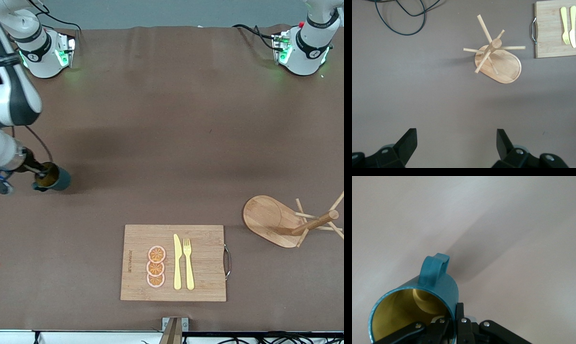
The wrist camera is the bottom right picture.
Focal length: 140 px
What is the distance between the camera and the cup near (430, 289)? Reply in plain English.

Maybe 12.5 centimetres.

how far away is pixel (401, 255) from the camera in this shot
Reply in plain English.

25.6 centimetres from the camera.

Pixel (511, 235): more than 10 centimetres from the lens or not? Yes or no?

Yes

